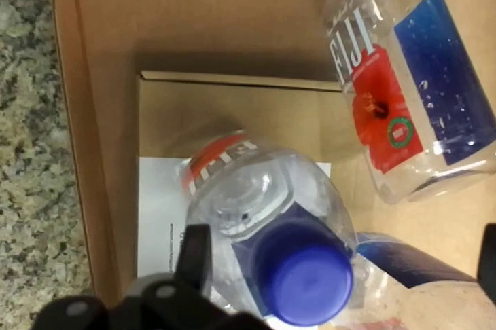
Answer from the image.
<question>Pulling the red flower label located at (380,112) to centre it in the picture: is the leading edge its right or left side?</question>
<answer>Left.</answer>
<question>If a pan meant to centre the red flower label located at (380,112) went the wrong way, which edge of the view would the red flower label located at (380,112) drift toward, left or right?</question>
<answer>Right.</answer>
